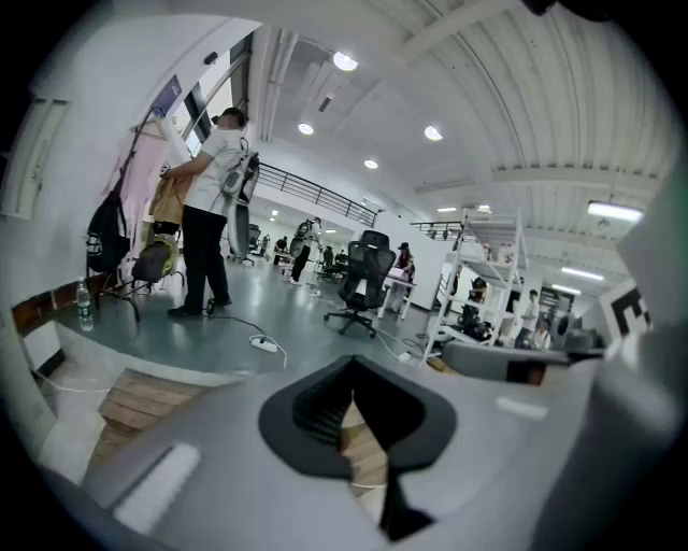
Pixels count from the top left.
* **camera range to point (300,139) (cm):** 451
* **point (198,304) distance to camera (cm):** 106
* **distant one of point (289,302), point (367,256):** point (289,302)
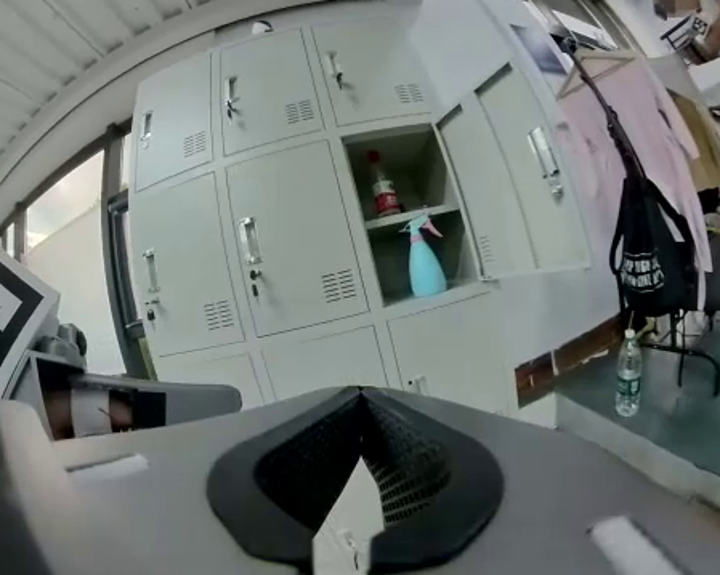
* **camera range to point (477,132) (cm):** 42
* **point (212,204) distance to camera (cm):** 50
* **distant one of point (406,215), point (513,215):** point (406,215)
